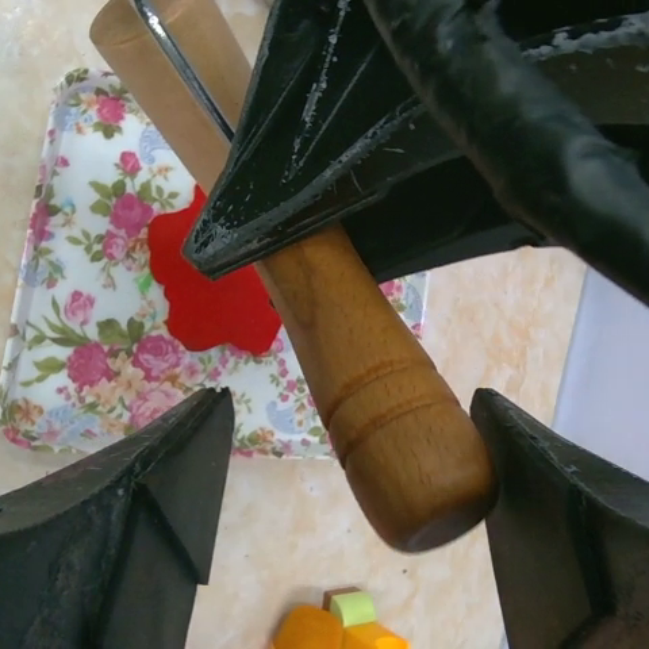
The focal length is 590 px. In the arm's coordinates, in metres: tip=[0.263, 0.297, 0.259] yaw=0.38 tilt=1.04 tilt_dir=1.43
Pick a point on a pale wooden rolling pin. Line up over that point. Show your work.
Pale wooden rolling pin: at (403, 436)
Going straight down, the gripper lands at: (73, 354)
Offset right in the picture ~ -0.016 m (measured in the arm's xy plane; from this camera angle, the point appears right of the landing spot)
Offset up in the picture ~ 0.001 m
Picture right, in the arm's axes = (cos(yaw), sin(yaw)) = (cos(0.38), sin(0.38)) = (0.929, 0.371)
Picture up, in the arm's axes = (-sin(yaw), cos(yaw)) = (-0.371, 0.929)
Move = offset right * picture right + offset up * picture up = -0.016 * (0.929, 0.371) + 0.001 * (-0.371, 0.929) = (-0.015, -0.005) m
Target = tip + move = (0.263, 0.297) + (-0.015, -0.005) = (0.248, 0.292) m
Distance to move = sqrt((-0.015)**2 + (-0.005)**2) = 0.016 m
Lined up before the move (within 0.02 m)? 0.016 < 0.02, so yes
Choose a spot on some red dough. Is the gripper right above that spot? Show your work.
Red dough: at (221, 314)
Going straight down, the gripper lands at: (73, 354)
Offset right in the picture ~ 0.090 m
Offset up in the picture ~ 0.023 m
Picture right, in the arm's axes = (cos(yaw), sin(yaw)) = (cos(0.38), sin(0.38)) = (0.929, 0.371)
Picture up, in the arm's axes = (-sin(yaw), cos(yaw)) = (-0.371, 0.929)
Move = offset right * picture right + offset up * picture up = 0.090 * (0.929, 0.371) + 0.023 * (-0.371, 0.929) = (0.075, 0.055) m
Target = tip + move = (0.263, 0.297) + (0.075, 0.055) = (0.338, 0.352) m
Distance to move = sqrt(0.075**2 + 0.055**2) = 0.093 m
Lined up (within 0.02 m)? 0.093 >= 0.02, so no
